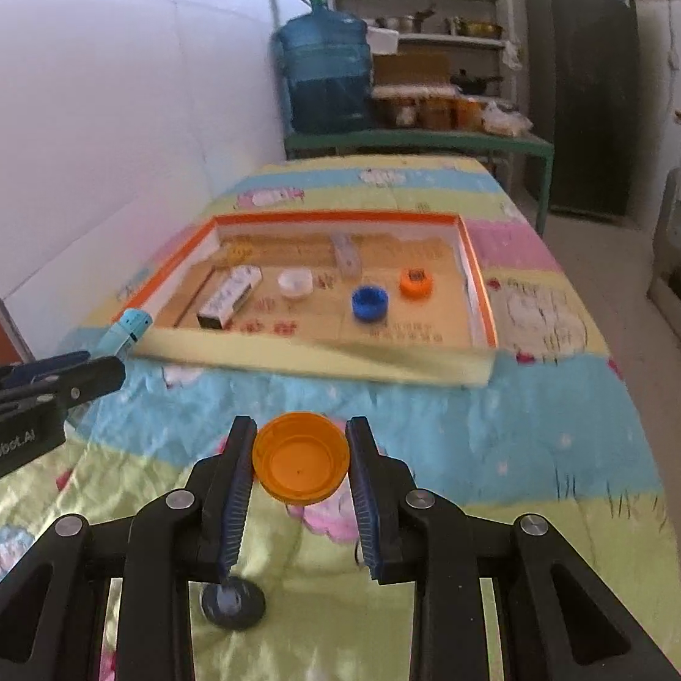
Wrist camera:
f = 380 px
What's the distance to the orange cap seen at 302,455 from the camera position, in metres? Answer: 0.114
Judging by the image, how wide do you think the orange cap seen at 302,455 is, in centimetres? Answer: 2.9
